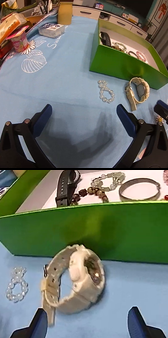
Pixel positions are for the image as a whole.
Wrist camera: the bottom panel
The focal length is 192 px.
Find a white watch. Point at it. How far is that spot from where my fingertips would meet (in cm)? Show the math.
Where the fingertips would meet: pixel (90, 316), depth: about 12.9 cm
White watch: pixel (74, 278), depth: about 15.6 cm
Forward = object depth - fingertip depth = 15.6 - 12.9 = 2.7 cm
Right of the fingertips: about -1.3 cm
Down from the fingertips: about -2.4 cm
Total distance = sqrt(forward^2 + right^2 + down^2) = sqrt(2.7^2 + (-1.3)^2 + (-2.4)^2) = 3.8 cm
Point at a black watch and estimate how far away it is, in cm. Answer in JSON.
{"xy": [67, 184], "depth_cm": 28.6}
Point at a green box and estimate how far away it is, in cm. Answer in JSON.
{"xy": [122, 229], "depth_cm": 15.3}
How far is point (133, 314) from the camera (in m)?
0.109
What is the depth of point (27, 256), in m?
0.254
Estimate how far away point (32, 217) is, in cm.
17.6
